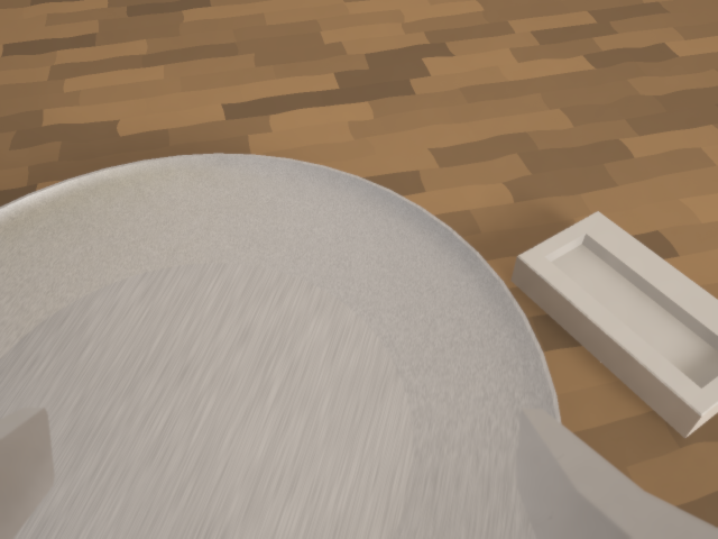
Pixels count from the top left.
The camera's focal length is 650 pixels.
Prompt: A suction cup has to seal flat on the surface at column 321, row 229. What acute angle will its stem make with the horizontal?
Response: Around 65°.

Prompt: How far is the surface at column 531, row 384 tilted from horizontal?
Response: Around 39°.

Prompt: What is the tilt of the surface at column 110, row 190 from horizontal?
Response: Around 36°.

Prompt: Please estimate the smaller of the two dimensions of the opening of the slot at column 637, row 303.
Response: Around 0.02 m.

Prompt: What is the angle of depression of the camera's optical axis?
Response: Around 48°.

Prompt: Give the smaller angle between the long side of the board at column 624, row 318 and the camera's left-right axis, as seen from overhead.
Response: Around 56°.

